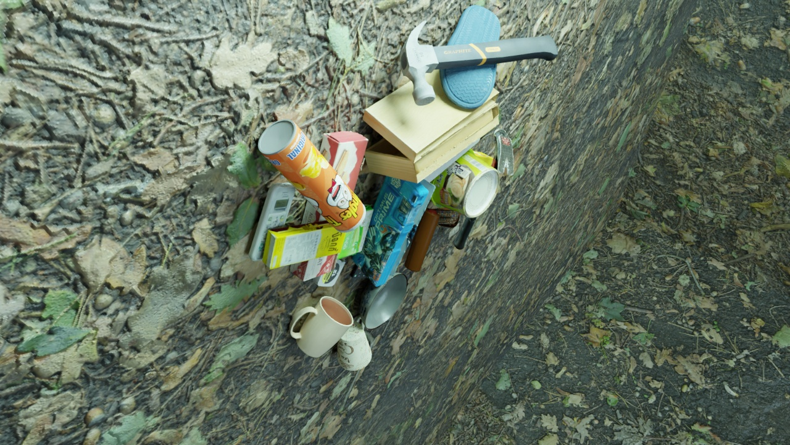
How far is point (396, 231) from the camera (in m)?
1.078
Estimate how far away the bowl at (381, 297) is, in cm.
131.2
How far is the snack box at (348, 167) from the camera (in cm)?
98.0
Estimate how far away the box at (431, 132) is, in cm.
103.2
